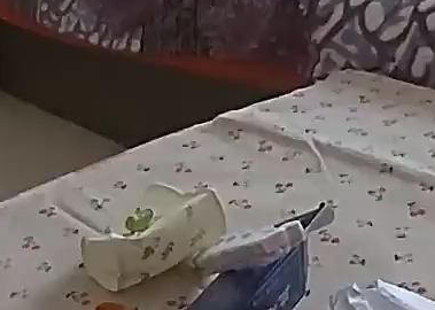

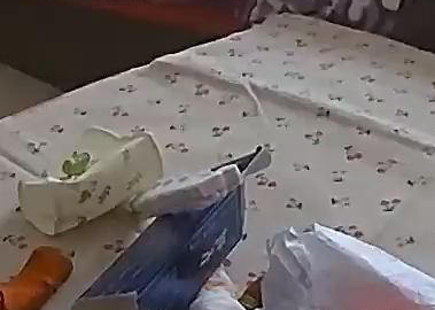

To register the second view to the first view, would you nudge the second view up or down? down
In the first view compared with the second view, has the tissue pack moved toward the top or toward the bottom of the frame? toward the bottom
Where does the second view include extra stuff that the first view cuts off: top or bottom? bottom
